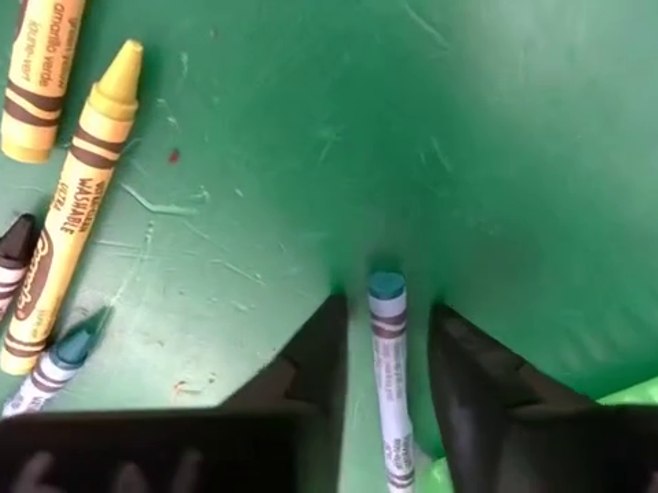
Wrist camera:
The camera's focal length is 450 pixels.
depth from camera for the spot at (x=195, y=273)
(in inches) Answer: 4.0 in
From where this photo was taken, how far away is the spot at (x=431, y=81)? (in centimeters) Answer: 7.8 cm
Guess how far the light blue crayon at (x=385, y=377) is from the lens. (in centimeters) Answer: 11.2 cm
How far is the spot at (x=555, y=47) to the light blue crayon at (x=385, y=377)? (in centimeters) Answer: 8.0 cm
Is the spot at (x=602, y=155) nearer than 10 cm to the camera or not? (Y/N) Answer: Y
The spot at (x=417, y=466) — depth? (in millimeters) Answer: 132 mm
